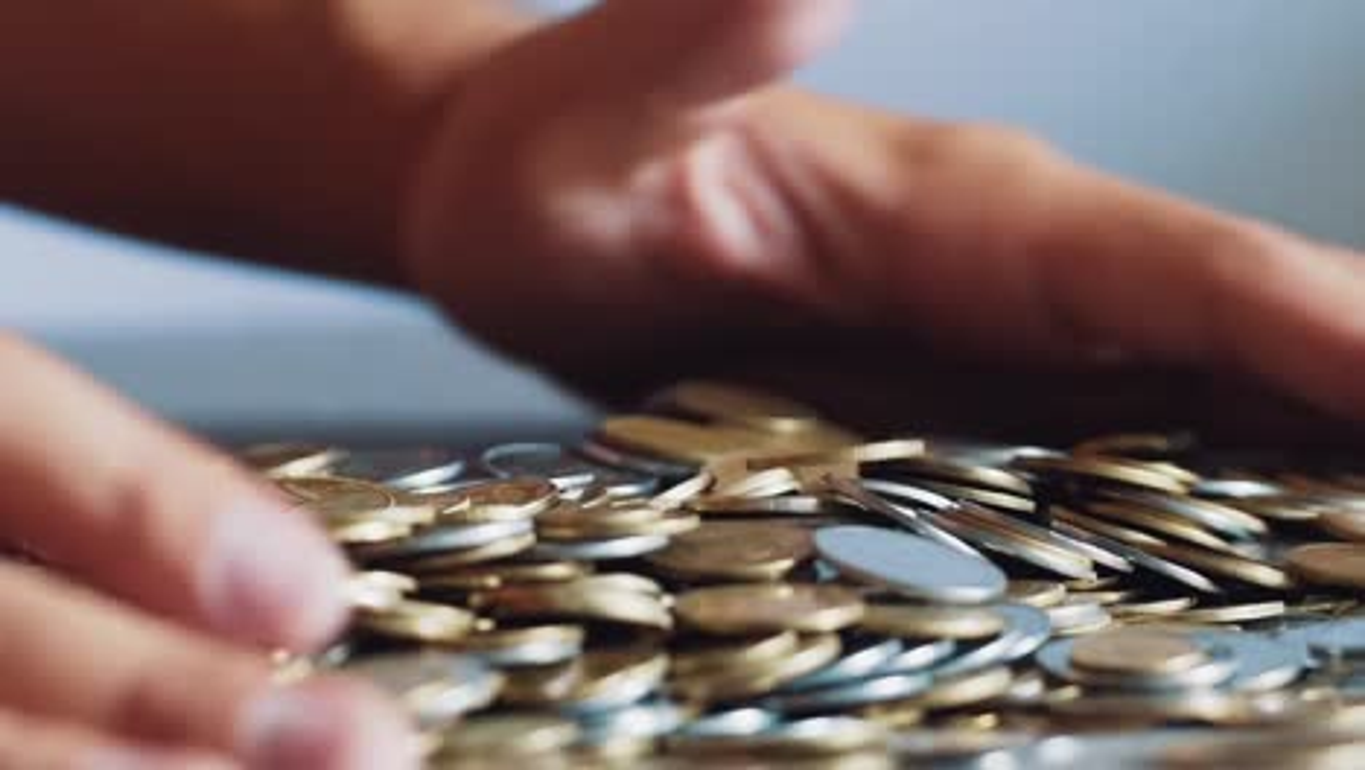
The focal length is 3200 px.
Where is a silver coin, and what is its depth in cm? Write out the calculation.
Position in the image: (1147, 681)
Edges: (1039, 666), (1235, 672)
Size in pixels = √((1235 - 1039)² + (672 - 666)²) = 196 px
Actual size ≈ 2.2 cm
Distance from the camera = focal length · actual size / size in pixels = 3200 · 2.2 / 196 = 35.9 cm
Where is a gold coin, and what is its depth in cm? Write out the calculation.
Position in the image: (576, 605)
Edges: (471, 599), (672, 616)
Size in pixels = √((672 - 471)² + (616 - 599)²) = 202 px
Actual size ≈ 2.2 cm
Distance from the camera = focal length · actual size / size in pixels = 3200 · 2.2 / 202 = 34.9 cm
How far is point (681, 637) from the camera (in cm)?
35.4
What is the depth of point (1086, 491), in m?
0.422
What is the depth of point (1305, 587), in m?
0.396
